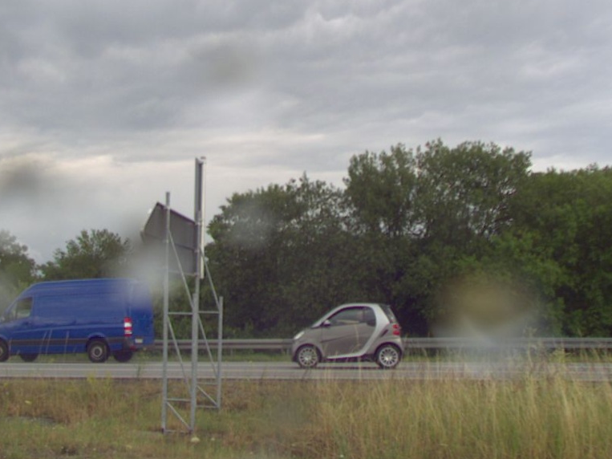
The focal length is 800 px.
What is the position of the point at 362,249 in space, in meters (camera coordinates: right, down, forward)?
(2.38, 0.89, 35.78)

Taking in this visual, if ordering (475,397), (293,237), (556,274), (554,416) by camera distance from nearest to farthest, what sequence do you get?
(554,416)
(475,397)
(556,274)
(293,237)

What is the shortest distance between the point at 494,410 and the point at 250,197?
34367 millimetres

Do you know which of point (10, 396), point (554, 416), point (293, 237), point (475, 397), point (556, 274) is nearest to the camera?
point (554, 416)

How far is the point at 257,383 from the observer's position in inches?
501

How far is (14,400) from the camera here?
11.4 m

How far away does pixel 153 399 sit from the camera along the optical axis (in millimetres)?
11422

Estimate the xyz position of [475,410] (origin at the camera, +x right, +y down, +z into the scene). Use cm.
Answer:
(176, 185, 863)

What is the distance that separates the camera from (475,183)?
3831 cm

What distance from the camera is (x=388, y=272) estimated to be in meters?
36.7

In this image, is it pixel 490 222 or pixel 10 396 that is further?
pixel 490 222

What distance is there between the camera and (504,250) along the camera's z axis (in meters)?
34.6

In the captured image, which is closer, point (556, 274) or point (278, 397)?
point (278, 397)

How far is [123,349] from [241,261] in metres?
19.9

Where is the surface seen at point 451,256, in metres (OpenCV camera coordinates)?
(6.26, 1.18, 36.05)

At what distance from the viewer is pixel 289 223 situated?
37.0m

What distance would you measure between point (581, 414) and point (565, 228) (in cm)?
2997

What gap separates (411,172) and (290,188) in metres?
5.66

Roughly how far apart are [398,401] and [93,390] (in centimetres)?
453

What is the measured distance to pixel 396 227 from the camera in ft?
128

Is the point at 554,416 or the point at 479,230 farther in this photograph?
the point at 479,230

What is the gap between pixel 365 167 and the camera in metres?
39.2

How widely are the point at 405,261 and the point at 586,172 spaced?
10.1 meters
